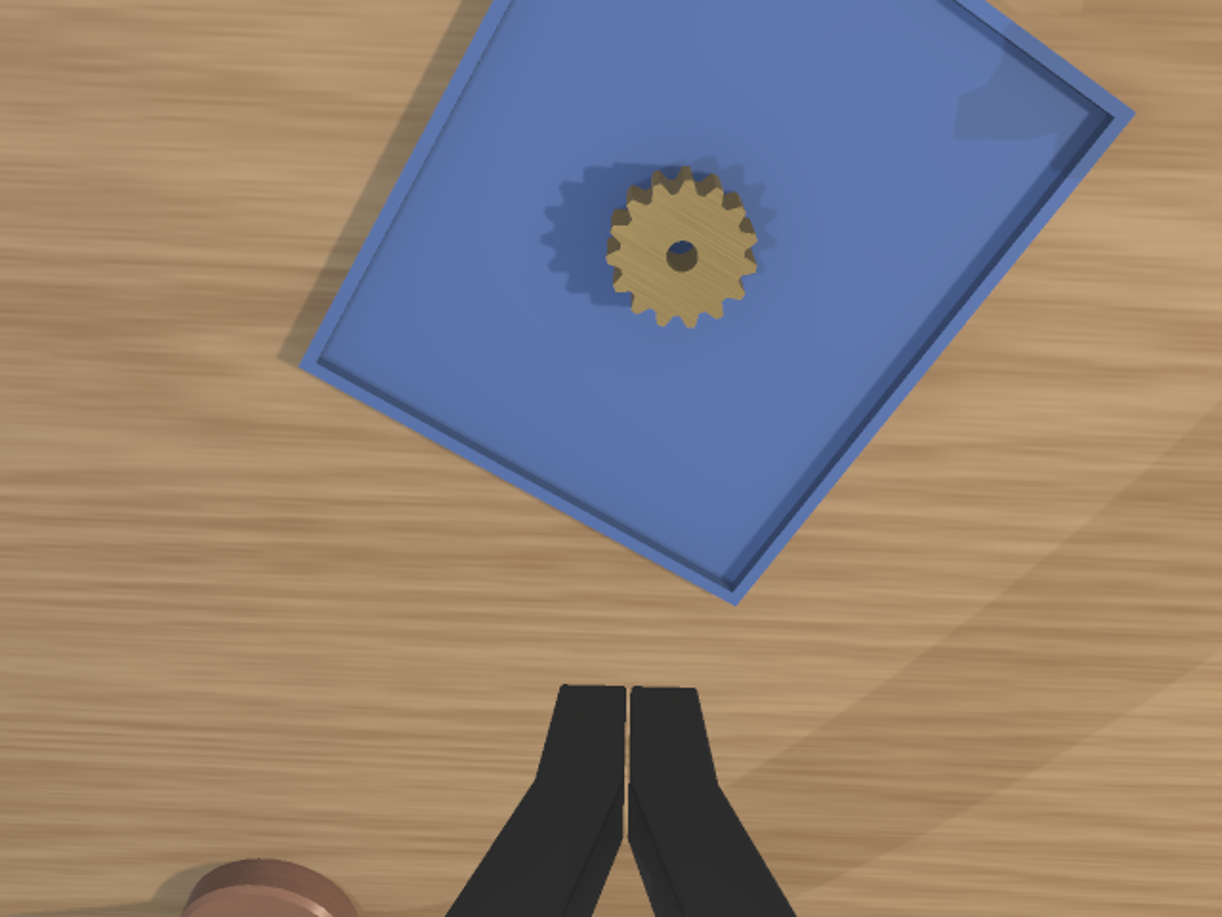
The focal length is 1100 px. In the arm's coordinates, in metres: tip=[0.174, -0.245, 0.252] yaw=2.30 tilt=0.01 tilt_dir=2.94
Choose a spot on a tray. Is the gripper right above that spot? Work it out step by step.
Tray: at (837, 190)
Where the gripper would land: (629, 257)
Error right in the image: about 0.075 m
Error up in the image: about 0.020 m
Image right, in the arm's axes = (cos(yaw), sin(yaw)) = (cos(2.30), sin(2.30)) = (-0.666, 0.746)
Image up, in the arm's axes = (-sin(yaw), cos(yaw)) = (-0.746, -0.666)
Move = error right * image right + error up * image up = 0.075 * (-0.666, 0.746) + 0.020 * (-0.746, -0.666) = (-0.065, 0.043) m
Target = tip + move = (0.174, -0.245) + (-0.065, 0.043) = (0.109, -0.202) m
Distance to move = sqrt((-0.065)^2 + 0.043^2) = 0.078 m
Lined up (within 0.02 m)? 0.078 >= 0.02, so no
